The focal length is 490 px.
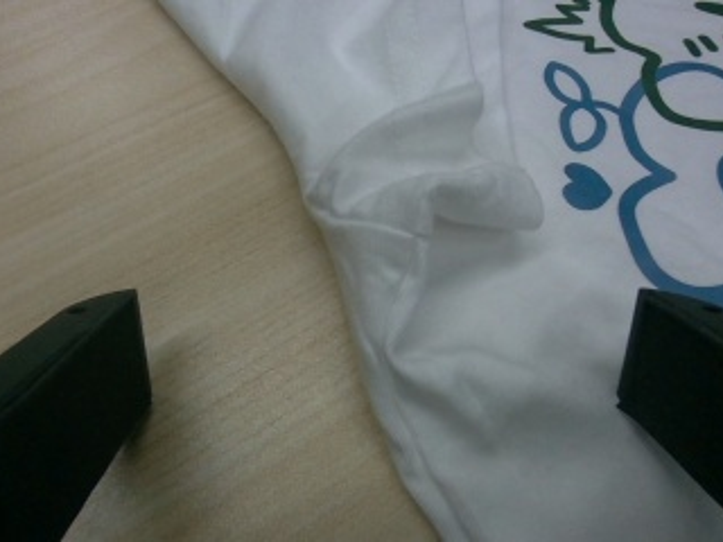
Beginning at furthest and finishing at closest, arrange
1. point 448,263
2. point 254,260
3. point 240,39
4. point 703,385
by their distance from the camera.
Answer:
point 240,39 > point 254,260 > point 448,263 > point 703,385

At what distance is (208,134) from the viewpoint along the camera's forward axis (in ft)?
0.423

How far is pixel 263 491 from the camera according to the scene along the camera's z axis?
8.9cm

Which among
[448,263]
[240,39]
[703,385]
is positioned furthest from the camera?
[240,39]

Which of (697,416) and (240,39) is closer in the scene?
(697,416)

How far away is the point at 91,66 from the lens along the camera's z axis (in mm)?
140

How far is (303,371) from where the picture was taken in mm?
100

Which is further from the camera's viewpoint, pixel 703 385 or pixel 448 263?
pixel 448 263

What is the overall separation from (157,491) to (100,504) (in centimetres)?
1.0

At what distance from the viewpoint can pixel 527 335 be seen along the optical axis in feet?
0.291

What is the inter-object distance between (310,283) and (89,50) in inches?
4.07

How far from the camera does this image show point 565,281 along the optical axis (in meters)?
0.094

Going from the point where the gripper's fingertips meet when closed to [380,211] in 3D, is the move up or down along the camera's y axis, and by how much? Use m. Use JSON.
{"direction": "up", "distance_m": 0.019}

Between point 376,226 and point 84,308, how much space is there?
50 mm

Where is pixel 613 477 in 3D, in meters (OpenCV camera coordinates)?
(0.041, 0.033, 0.080)

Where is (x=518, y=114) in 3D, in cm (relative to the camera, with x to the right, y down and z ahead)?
(3.8, -3.8, 12.0)

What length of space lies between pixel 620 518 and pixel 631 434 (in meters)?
0.013

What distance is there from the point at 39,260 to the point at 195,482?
63 millimetres

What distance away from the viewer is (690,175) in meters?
0.124

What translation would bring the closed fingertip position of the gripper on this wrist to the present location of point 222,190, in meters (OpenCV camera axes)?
(-0.040, -0.027, 0.007)

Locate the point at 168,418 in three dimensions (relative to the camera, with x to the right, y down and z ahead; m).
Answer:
(-0.038, 0.029, 0.095)

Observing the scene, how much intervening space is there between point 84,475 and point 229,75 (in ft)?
0.355

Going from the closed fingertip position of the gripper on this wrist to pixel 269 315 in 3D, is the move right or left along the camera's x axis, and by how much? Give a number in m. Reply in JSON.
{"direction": "left", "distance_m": 0.025}

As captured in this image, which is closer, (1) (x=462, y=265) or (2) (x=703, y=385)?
(2) (x=703, y=385)

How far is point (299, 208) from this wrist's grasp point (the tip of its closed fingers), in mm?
31

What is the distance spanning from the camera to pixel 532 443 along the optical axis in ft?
0.270

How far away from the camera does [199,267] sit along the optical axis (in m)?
0.111
